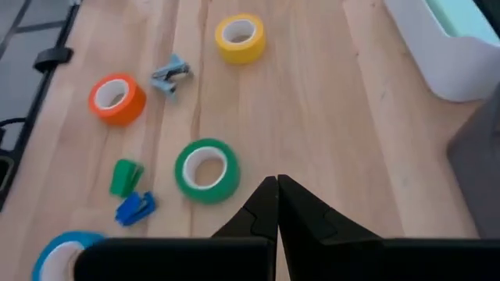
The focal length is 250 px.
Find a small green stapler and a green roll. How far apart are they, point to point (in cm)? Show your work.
Small green stapler: at (125, 176), depth ≈ 25.7 cm
Green roll: at (206, 169), depth ≈ 26.5 cm
Offset across the image ≈ 8.2 cm
Depth offset = 26.5 − 25.7 = 0.8 cm
Distance = √(offset across the image² + depth offset²) = √(8.2² + 0.8²) = 8.2 cm
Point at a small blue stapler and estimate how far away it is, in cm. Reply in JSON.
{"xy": [134, 207], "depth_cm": 24.0}
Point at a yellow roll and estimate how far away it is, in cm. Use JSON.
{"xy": [239, 37], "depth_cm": 33.2}
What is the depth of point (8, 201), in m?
0.290
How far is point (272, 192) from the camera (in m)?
0.086
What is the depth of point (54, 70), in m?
0.372
